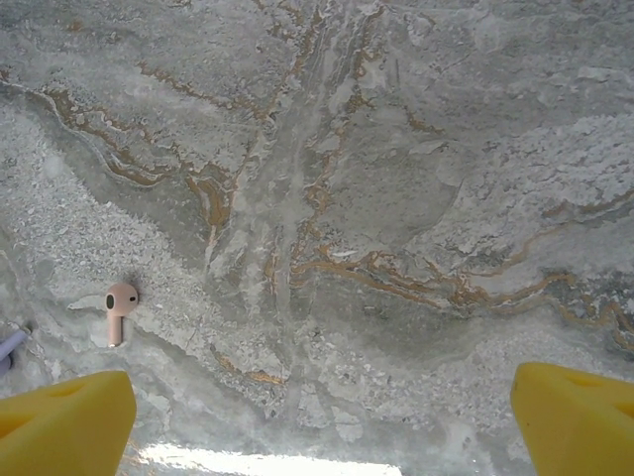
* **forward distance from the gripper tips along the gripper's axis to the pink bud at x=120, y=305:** 8.4 centimetres
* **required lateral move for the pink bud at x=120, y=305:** left
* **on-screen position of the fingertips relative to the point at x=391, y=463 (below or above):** above
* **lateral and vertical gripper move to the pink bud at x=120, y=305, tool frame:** 9.6 centimetres to the left / 3.6 centimetres down
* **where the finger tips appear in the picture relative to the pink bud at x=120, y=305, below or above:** below
